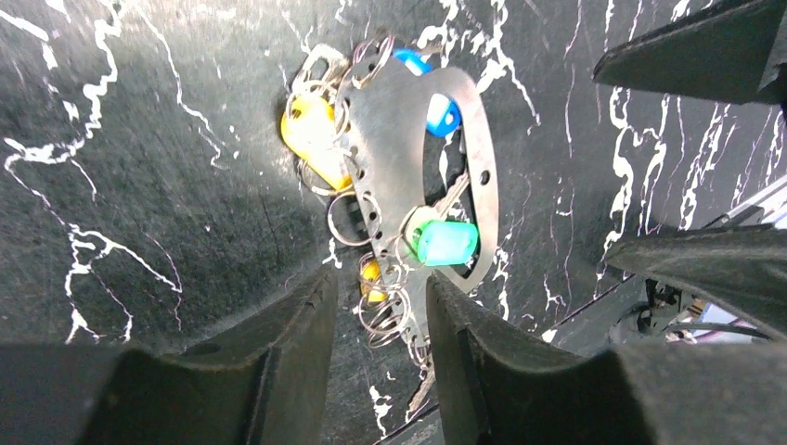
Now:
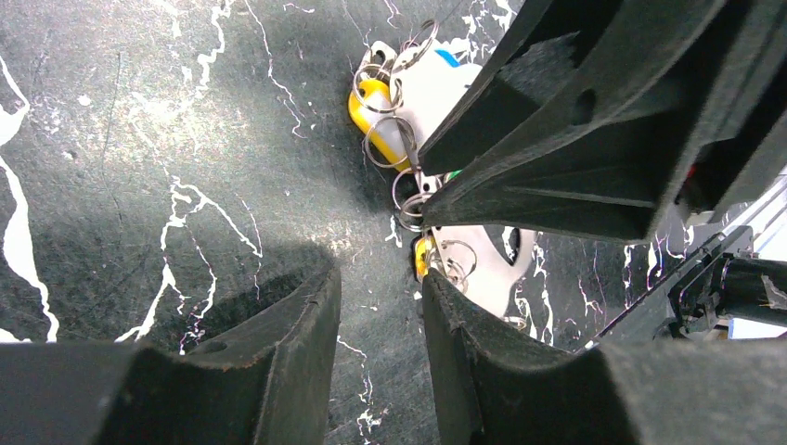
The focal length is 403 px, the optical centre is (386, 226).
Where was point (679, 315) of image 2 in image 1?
[652, 299]
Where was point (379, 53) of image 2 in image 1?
[321, 59]
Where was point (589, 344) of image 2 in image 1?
[546, 334]
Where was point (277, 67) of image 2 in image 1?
[188, 90]
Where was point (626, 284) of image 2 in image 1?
[599, 276]
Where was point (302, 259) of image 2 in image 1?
[227, 289]
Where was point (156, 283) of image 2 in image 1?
[65, 326]
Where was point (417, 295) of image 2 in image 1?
[355, 309]
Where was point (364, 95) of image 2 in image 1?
[299, 116]
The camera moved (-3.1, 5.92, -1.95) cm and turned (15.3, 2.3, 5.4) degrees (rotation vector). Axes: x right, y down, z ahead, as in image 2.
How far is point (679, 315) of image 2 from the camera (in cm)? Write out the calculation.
Same point in image 1: (652, 299)
Lens distortion: small
Corrected for the turn = (652, 299) rotated by (-15.3, -2.3, -5.4) degrees = (660, 388)
Shift in y = 388 - 315 = 73 px
Pixels from centre = 388 - 226 = 162 px
Depth = (focal length * move down - pixels from centre * move ahead) / shift = (403 * 5.92 - 162 * (-1.95)) / 73 = (2385.76 - (-315.9)) / 73 = 2701.66 / 73 = 37.0 cm
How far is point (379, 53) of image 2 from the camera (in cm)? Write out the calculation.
Same point in image 1: (321, 59)
Lens distortion: small
Corrected for the turn = (321, 59) rotated by (-15.3, -2.3, -5.4) degrees = (300, 181)
Shift in y = 181 - 53 = 128 px
Pixels from centre = 181 - 226 = -45 px
Depth = (focal length * move down - pixels from centre * move ahead) / shift = (403 * 5.92 - (-45) * (-1.95)) / 128 = (2385.76 - 87.75) / 128 = 2298.01 / 128 = 18.0 cm
